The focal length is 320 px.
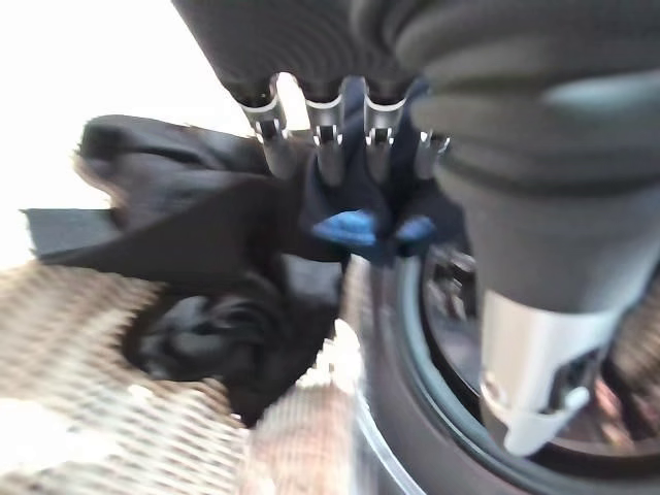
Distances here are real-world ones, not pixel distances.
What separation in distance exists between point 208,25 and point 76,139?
18.8 cm

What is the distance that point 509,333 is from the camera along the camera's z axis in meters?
0.07

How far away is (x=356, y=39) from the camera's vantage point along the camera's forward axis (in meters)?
0.06

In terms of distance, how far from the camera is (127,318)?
0.658 feet

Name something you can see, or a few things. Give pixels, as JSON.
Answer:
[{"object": "dark garment", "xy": [196, 227]}]

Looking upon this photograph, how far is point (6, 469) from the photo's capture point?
0.445 feet

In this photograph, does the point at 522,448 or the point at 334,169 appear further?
the point at 334,169

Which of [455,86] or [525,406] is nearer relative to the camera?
[455,86]

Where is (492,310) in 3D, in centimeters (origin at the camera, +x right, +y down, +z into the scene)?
(3.5, 1.0, 7.2)

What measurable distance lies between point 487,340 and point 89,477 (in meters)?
0.20

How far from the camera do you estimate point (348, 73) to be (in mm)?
72

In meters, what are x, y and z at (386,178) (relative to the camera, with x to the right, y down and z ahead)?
(0.026, -0.046, 0.171)

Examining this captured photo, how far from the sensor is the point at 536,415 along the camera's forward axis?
77mm

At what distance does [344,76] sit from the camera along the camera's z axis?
74 millimetres

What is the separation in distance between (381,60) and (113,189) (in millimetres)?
195

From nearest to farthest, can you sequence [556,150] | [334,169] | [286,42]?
[556,150], [286,42], [334,169]

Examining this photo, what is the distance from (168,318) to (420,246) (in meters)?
0.17

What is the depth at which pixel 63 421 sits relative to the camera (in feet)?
0.53
